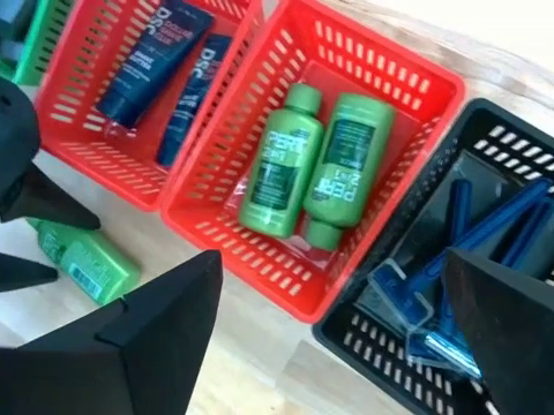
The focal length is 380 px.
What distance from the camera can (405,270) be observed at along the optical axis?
0.241 metres

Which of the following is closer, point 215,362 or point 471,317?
point 471,317

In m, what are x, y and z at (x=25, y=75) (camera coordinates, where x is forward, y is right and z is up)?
(0.259, -0.165, 0.087)

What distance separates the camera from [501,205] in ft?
0.734

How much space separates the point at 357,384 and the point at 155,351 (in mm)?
221

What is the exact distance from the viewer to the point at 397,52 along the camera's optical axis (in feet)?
0.621

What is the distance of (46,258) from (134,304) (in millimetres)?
300

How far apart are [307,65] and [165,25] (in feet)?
0.360

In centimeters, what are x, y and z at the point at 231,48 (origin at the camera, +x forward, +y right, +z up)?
(21.7, -2.6, 9.1)

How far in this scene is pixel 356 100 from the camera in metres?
0.227

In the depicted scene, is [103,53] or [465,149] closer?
[465,149]

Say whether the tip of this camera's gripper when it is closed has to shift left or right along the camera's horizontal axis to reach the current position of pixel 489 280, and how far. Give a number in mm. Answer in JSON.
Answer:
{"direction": "right", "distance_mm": 29}

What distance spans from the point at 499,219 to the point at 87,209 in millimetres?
282

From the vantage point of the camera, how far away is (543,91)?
0.724 feet

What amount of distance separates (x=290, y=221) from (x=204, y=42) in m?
0.147

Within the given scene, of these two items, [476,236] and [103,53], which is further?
[103,53]

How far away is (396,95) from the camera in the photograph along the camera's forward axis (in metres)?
0.230

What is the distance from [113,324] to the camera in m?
0.066

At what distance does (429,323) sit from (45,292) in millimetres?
302

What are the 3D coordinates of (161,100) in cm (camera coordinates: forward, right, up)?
(29.3, -8.7, 8.1)

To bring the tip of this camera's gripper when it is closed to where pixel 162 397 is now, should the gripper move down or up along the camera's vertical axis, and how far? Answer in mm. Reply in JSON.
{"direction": "down", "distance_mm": 18}

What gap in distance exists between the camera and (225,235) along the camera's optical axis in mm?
241

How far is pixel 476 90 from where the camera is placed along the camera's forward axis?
232mm

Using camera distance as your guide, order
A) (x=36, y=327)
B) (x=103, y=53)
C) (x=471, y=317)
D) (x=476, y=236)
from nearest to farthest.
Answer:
(x=471, y=317) → (x=476, y=236) → (x=103, y=53) → (x=36, y=327)

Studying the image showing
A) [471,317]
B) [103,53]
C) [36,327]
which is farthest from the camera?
[36,327]

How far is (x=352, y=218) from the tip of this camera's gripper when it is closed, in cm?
12.6

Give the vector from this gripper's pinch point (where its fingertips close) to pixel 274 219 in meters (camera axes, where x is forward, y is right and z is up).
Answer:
(0.130, -0.020, 0.011)
